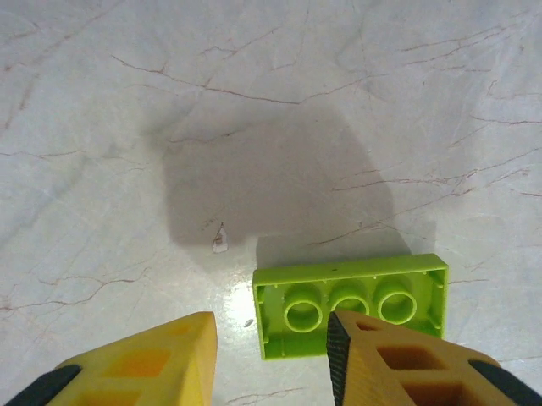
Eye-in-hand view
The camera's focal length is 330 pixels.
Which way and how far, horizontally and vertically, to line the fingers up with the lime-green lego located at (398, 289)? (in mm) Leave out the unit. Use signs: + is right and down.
41, -1
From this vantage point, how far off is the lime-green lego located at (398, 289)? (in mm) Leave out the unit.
106
